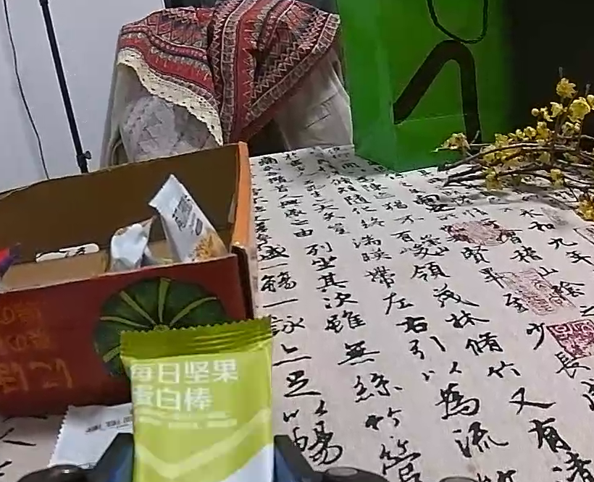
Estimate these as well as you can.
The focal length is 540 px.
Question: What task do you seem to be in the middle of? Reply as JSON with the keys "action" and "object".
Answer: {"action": "holding and moving", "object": "packaged snack bar"}

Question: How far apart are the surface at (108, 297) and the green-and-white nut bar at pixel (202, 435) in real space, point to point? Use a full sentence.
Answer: Measured point to point, the surface at (108, 297) and the green-and-white nut bar at pixel (202, 435) are 3.8 in apart.

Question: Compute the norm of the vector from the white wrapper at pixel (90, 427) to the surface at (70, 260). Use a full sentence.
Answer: The vector from the white wrapper at pixel (90, 427) to the surface at (70, 260) has a length of 9.7 in.

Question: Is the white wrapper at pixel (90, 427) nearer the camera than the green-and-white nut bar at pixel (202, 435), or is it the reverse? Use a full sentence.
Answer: In the depth comparison of the white wrapper at pixel (90, 427) and the green-and-white nut bar at pixel (202, 435), the closer one is the green-and-white nut bar.

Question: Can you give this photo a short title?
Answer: Snack Packet Beside an Open Box

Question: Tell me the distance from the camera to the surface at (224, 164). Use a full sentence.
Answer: The z-distance from the camera to the surface at (224, 164) is 16.6 in.

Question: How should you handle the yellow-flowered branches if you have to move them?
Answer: Grip them gently by the woody stems so the small blossoms aren't crushed or knocked off.

